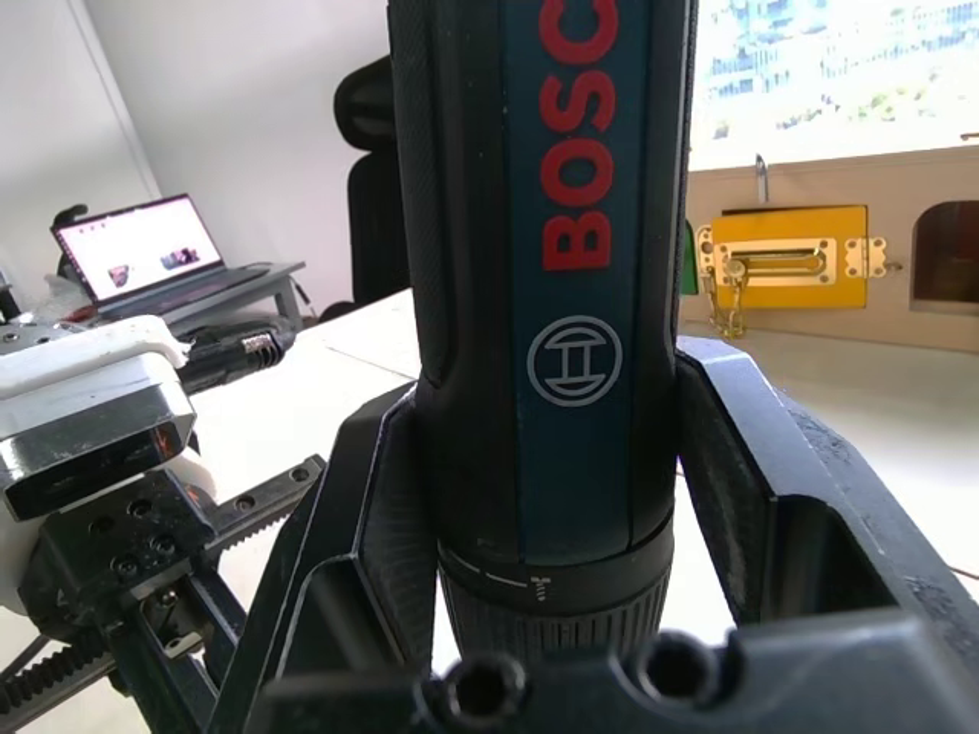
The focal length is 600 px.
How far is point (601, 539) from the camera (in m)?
0.080
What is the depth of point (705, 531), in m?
0.078
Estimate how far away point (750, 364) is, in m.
0.076
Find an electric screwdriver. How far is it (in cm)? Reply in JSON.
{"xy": [542, 107], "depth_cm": 6.1}
